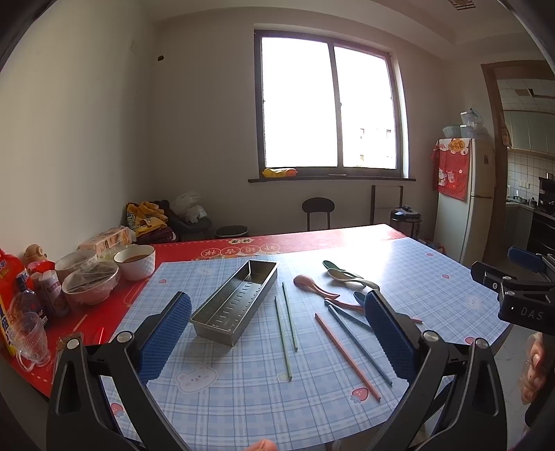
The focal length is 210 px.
> distance from the metal tray at (236, 302) to pixel (347, 63)? [cm] A rough figure will do.
216
> Could you figure out which of pixel (97, 234) and the metal tray at (236, 302) is farther away?
pixel (97, 234)
> please estimate depth for pixel (347, 63)
[cm] A rough figure will do.
147
> camera to pixel (250, 212) distance pls
[cm] A rough figure will do.
159
> Guess how far pixel (416, 267) is from the lens. [cm] A rough figure will do.
54
> What's the z-distance of pixel (193, 138) from the camera? [cm] A rough figure will do.
139
